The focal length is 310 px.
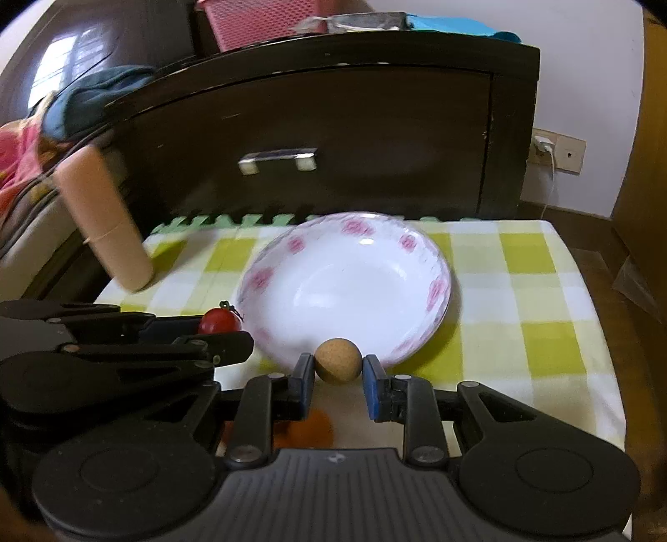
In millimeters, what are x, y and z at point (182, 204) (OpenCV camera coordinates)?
(-236, -131, 422)

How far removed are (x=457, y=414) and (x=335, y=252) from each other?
0.247 m

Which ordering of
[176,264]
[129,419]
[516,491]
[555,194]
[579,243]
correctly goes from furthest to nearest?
[579,243], [555,194], [176,264], [129,419], [516,491]

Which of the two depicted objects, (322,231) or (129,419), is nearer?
(129,419)

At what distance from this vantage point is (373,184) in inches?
13.32

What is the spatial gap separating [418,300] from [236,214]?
289mm

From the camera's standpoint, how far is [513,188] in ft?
0.956

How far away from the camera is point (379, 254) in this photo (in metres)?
0.301

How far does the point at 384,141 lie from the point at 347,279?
0.151 metres

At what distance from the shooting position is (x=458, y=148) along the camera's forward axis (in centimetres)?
28.1

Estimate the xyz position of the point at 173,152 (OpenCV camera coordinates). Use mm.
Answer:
(-225, -190, 356)

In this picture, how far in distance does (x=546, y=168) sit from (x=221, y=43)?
0.771 metres

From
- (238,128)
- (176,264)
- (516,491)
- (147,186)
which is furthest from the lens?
(147,186)

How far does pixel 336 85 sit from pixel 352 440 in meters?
0.317

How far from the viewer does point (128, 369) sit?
0.087 metres

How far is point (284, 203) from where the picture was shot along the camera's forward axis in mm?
385

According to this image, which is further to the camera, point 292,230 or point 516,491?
point 292,230

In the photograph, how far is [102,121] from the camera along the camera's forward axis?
0.334m

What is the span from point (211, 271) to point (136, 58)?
610 millimetres

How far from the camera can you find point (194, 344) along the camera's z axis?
0.444 feet

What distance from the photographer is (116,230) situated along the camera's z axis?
0.922 feet

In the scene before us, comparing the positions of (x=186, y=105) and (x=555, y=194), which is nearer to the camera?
(x=186, y=105)

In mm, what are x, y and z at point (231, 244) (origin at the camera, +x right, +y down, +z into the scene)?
(-131, -57, 372)
